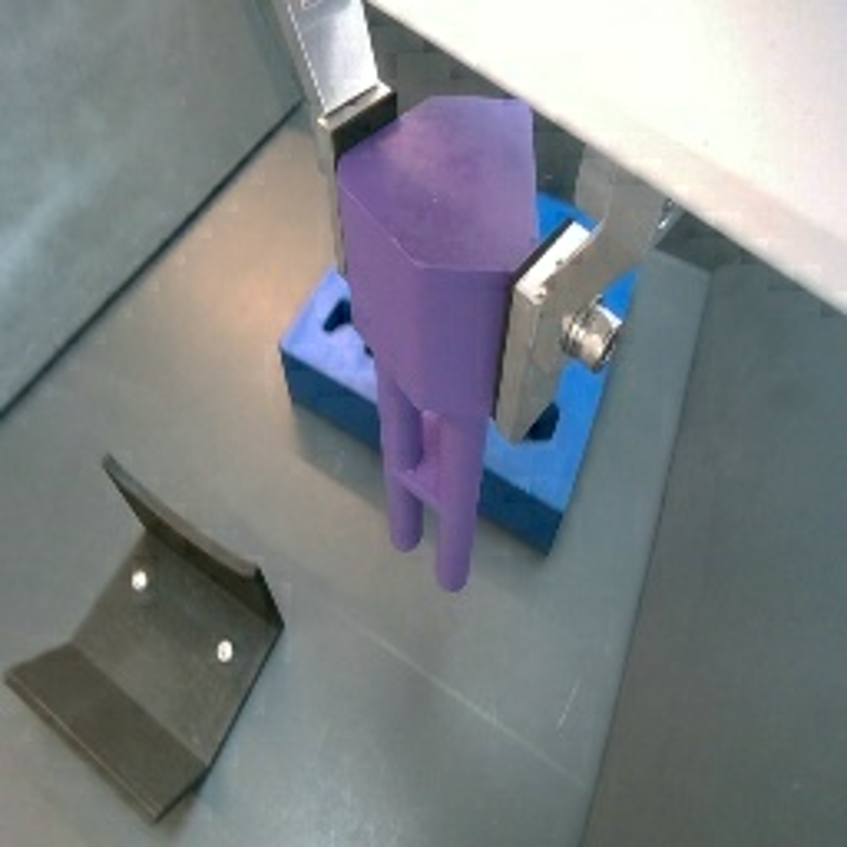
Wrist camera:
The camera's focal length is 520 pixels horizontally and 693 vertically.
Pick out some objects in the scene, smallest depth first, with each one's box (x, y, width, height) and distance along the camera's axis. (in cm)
- black metal bracket: [7, 457, 278, 364]; 32.4 cm
- blue block: [281, 195, 354, 358]; 33.9 cm

